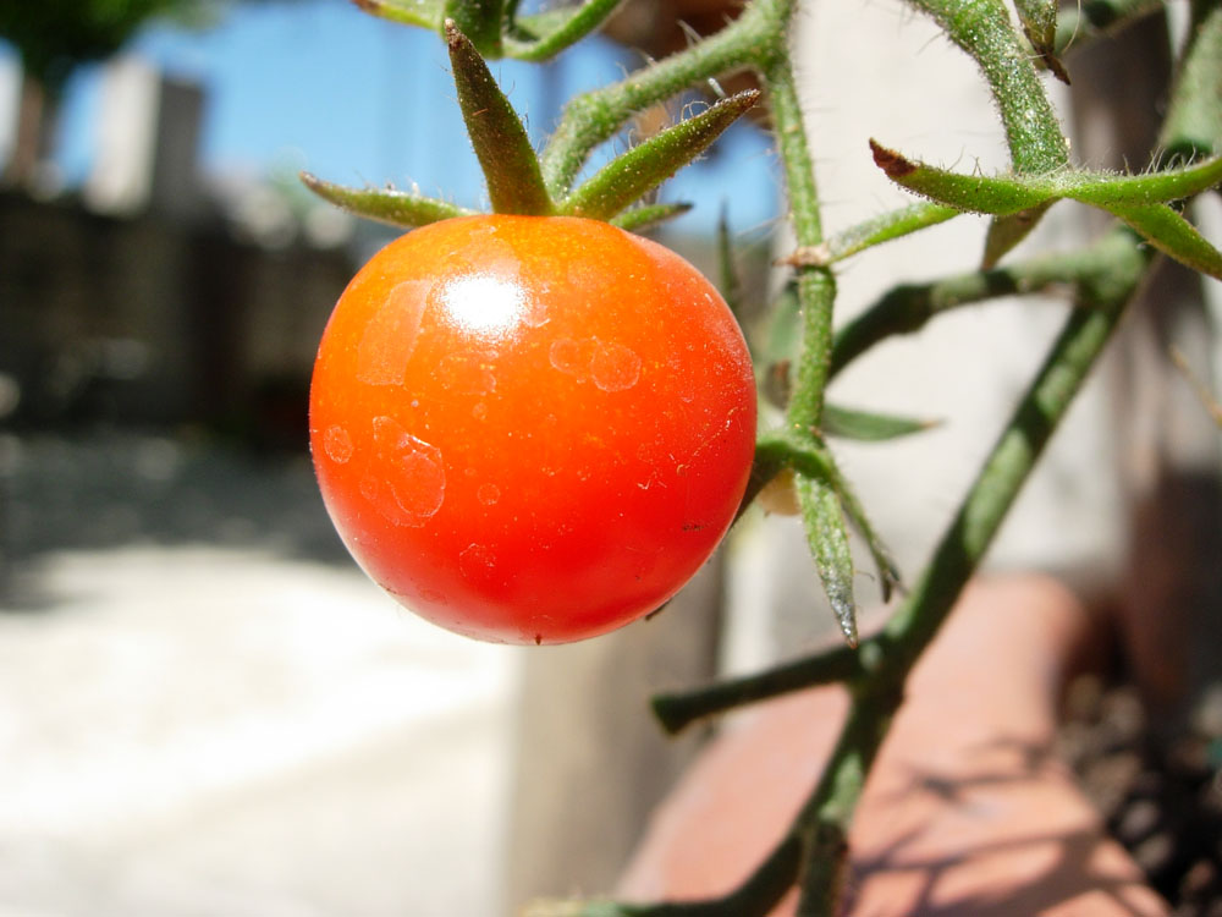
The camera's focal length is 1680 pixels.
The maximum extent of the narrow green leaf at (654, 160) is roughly 0.013 meters.
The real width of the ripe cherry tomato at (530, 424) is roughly 0.025 meters.
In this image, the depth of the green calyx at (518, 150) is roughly 0.099 meters.
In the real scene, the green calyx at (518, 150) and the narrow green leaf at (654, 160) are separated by 0.008 meters, point to point.
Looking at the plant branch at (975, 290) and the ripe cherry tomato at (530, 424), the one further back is the plant branch.
